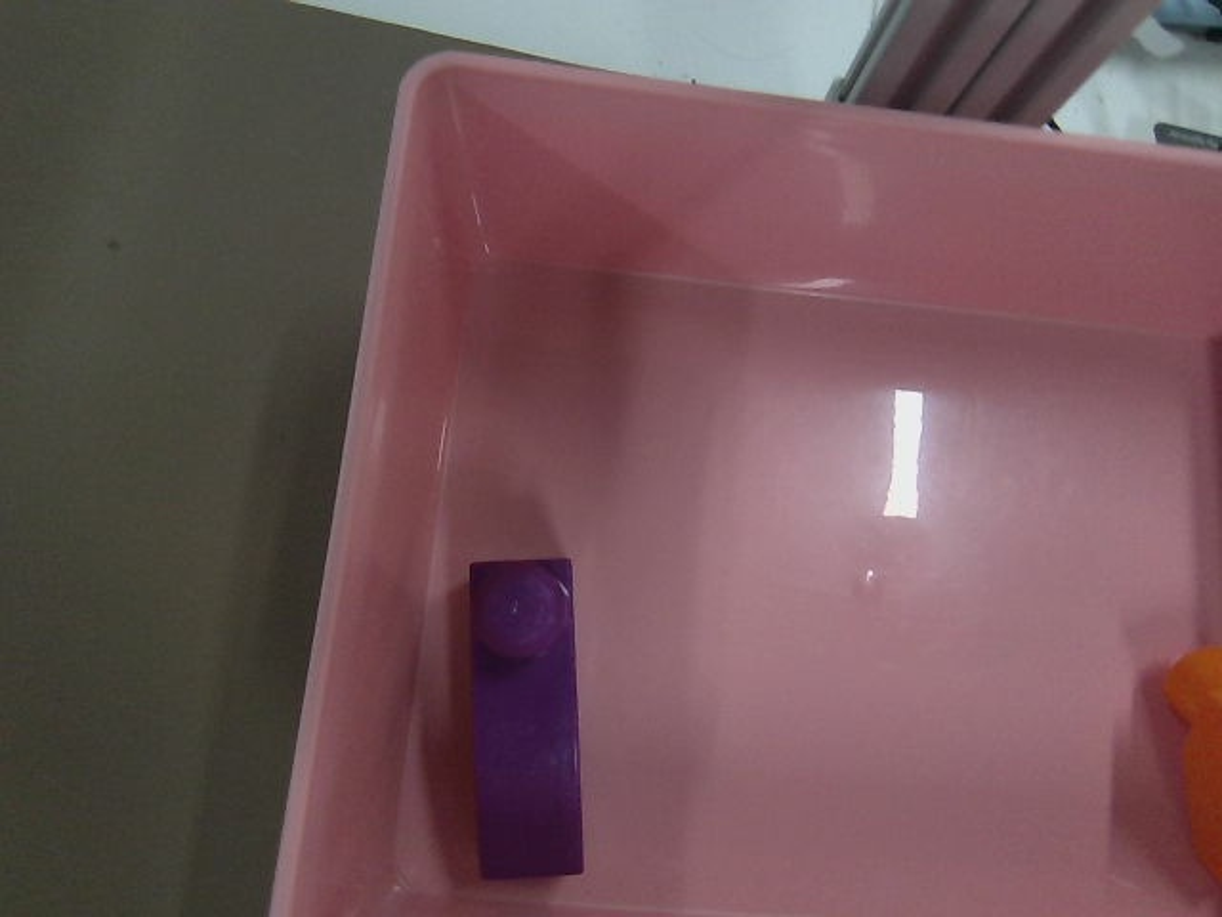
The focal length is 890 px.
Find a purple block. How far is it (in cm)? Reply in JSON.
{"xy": [524, 658], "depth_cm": 26.7}
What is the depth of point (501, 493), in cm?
30.3
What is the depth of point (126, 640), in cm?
29.1
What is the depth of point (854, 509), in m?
0.313
